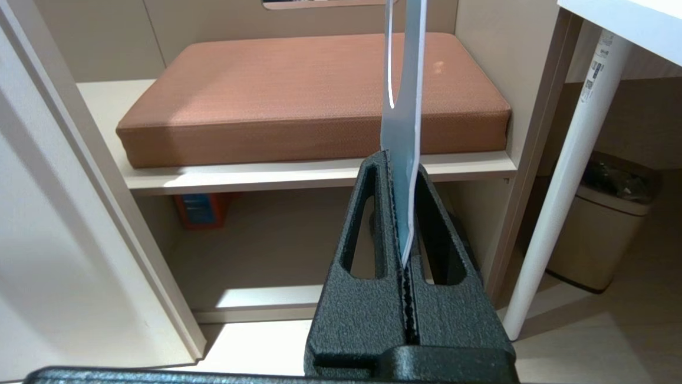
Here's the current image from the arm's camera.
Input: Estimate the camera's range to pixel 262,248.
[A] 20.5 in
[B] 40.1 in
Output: [B]
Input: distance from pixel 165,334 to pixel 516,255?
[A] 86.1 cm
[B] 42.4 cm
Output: [A]
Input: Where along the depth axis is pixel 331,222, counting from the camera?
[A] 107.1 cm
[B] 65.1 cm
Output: [A]
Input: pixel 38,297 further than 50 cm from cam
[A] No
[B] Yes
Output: [B]
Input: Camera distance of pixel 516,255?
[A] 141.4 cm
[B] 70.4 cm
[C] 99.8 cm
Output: [C]
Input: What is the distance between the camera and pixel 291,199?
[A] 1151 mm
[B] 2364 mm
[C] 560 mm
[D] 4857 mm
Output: [A]
